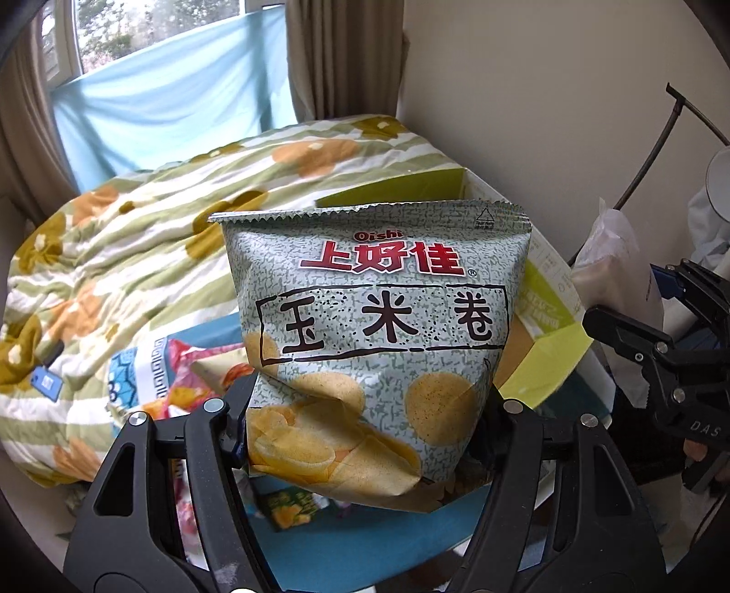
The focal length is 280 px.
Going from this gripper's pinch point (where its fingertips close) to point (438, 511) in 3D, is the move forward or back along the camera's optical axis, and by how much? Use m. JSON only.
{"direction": "forward", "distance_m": 0.090}

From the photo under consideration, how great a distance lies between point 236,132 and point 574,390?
1529mm

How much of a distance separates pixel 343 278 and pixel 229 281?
1.921ft

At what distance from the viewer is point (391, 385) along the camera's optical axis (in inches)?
2.48

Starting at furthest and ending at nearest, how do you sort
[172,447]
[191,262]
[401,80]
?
1. [401,80]
2. [191,262]
3. [172,447]

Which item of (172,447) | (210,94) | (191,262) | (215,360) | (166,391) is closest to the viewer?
(172,447)

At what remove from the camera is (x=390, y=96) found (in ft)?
3.922

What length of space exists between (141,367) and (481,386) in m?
0.435

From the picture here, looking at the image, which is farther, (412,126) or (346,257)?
(412,126)

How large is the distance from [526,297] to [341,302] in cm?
34.7

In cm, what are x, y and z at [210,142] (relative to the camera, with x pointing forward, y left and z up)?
(108.6, 73.6, 66.0)

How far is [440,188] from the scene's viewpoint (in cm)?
38.3

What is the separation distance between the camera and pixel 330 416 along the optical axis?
6.7cm

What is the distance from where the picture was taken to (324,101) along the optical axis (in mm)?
1119

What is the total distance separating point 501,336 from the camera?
0.069 meters

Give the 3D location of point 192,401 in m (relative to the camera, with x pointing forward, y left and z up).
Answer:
(0.229, 0.175, -0.124)

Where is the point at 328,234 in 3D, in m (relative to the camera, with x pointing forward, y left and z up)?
(0.088, 0.011, 0.014)

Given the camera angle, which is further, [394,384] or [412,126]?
[412,126]

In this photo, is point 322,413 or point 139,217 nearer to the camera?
point 322,413

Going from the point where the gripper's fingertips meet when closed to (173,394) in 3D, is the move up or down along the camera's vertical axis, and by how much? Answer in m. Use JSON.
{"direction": "down", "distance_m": 0.087}

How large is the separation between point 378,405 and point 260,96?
4.805 feet

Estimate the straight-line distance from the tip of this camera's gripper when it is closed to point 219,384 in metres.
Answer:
0.188

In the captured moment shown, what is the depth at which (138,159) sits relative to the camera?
0.924 metres

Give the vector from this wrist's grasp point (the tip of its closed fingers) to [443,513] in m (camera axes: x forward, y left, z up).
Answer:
(0.088, -0.086, -0.221)

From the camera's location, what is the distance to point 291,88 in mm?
1030

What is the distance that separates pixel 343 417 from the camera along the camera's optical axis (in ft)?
0.213

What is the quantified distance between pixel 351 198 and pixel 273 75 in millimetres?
1193
